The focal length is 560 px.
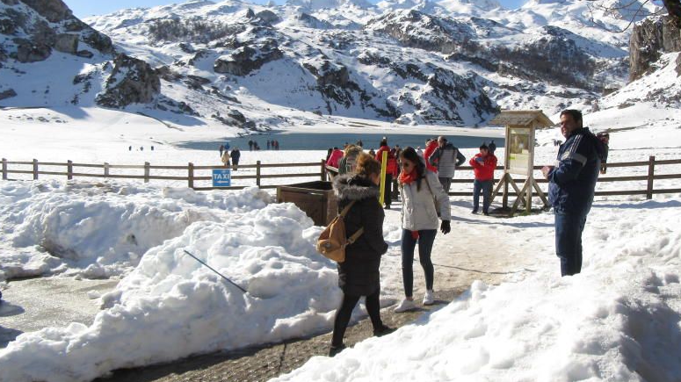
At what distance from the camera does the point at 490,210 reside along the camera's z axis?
12368 millimetres

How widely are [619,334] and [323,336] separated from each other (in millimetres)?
3032

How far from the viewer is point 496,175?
19998 millimetres

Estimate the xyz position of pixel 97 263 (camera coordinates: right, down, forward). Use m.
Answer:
(-3.69, 1.10, 8.83)

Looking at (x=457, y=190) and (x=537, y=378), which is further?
(x=457, y=190)

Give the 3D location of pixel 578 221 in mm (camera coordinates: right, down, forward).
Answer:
(2101, 272, 4853)

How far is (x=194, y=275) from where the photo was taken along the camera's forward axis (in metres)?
6.08

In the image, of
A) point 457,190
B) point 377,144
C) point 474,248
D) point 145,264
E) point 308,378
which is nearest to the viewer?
point 308,378

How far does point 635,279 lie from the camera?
3575 mm

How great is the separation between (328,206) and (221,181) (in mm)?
6739

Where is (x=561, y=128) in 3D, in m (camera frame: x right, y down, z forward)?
(2.05, -0.58, 5.08)

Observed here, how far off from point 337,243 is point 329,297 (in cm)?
187

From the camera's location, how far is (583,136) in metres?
4.70

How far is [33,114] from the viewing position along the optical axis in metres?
69.0

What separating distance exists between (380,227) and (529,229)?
619cm

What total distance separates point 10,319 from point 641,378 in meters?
6.54

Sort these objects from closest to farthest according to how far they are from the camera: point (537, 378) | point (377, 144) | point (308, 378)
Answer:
point (537, 378)
point (308, 378)
point (377, 144)

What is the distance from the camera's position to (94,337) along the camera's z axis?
4.92 m

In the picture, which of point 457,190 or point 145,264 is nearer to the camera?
point 145,264

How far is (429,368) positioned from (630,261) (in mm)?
2882

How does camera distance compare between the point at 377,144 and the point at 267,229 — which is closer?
the point at 267,229

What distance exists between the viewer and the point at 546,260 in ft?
25.6

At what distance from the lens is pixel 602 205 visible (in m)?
12.5
